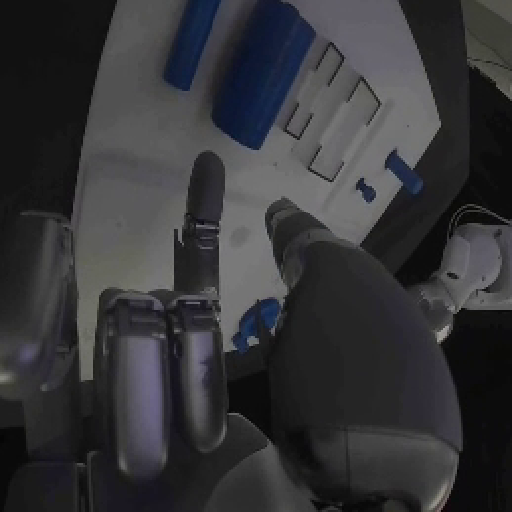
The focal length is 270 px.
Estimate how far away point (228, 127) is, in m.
0.131
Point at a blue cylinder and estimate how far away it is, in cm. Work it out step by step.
Position in the image: (277, 38)
Edges: (231, 135), (292, 6)
Size in pixels = sqrt((292 - 231)^2 + (135 - 6)^2) = 143 px
Physical size: about 6.0 cm
Depth = focal length * physical size / size in pixels = 270 * 6.0 / 143 = 11.3 cm
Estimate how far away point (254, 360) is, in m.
0.489
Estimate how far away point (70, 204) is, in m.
0.143
